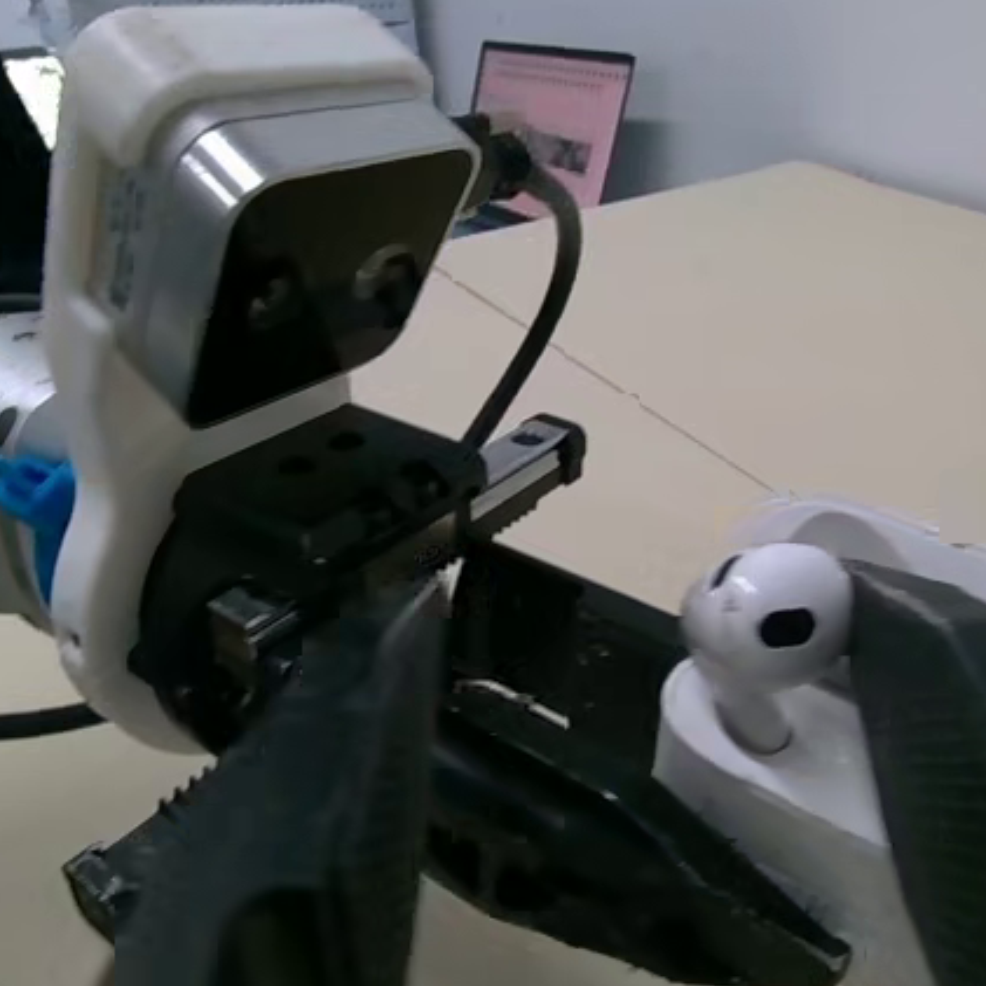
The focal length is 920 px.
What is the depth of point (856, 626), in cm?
9.5
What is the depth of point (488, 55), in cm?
110.4
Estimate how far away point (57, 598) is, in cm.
13.8
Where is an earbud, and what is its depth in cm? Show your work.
Location: (764, 621)
Opposite edges: (706, 677), (848, 609)
Size in the image = sqrt((848 - 706)**2 + (677 - 609)**2) = 157 px
Physical size ~ 1.6 cm
Distance from the camera = focal length * physical size / size in the image = 920 * 1.6 / 157 = 9.4 cm
